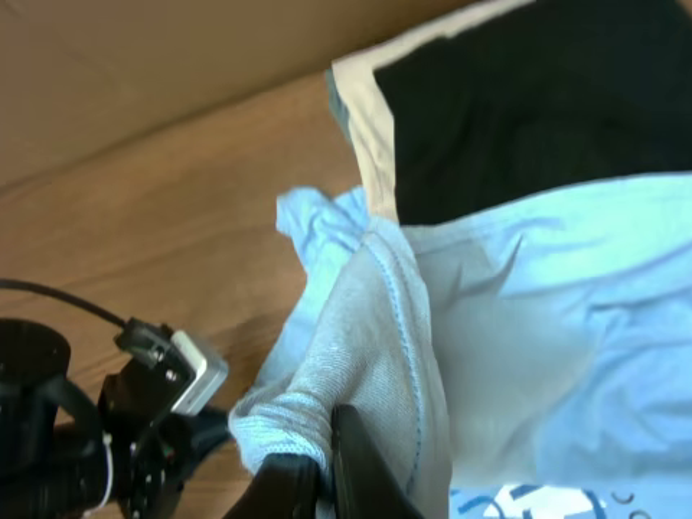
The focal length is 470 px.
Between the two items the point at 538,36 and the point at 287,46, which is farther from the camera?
the point at 287,46

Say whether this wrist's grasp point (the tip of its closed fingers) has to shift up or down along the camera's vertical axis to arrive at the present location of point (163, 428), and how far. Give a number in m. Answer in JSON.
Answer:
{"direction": "down", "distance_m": 0.076}

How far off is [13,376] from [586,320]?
0.38 m

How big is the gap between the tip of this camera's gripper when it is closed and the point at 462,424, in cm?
32.5

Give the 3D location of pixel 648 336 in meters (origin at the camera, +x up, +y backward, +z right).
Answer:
(-0.060, -0.375, 0.236)

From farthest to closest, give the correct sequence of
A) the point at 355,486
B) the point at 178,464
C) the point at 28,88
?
the point at 28,88 → the point at 178,464 → the point at 355,486

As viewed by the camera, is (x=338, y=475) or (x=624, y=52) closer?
(x=338, y=475)

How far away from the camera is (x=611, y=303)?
364 mm

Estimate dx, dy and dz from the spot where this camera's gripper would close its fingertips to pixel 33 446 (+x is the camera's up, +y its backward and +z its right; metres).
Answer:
(-0.063, -0.141, -0.159)

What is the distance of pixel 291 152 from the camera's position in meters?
0.51

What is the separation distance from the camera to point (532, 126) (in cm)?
33.0

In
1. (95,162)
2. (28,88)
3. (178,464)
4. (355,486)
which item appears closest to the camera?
(355,486)

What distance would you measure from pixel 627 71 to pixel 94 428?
413 mm

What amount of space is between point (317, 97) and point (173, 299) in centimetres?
27.5

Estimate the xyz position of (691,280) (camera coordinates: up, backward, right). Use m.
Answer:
(-0.015, -0.349, 0.251)

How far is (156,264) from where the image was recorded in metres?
0.53

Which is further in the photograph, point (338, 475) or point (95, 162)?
point (95, 162)

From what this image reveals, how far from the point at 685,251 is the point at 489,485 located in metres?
0.23

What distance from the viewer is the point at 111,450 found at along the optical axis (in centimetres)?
28.4

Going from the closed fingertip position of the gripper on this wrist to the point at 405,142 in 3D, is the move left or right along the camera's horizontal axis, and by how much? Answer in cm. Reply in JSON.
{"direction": "right", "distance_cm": 5.0}

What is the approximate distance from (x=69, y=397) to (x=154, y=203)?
13.46 inches

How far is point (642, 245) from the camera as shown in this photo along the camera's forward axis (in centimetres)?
31.9

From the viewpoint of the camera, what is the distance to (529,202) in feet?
1.04

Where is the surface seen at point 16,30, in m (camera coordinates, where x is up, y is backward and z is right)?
(0.194, -0.380, -0.280)

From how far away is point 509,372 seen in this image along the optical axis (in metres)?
0.38

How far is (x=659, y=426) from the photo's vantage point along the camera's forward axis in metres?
0.37

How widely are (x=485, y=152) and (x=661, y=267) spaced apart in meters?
0.15
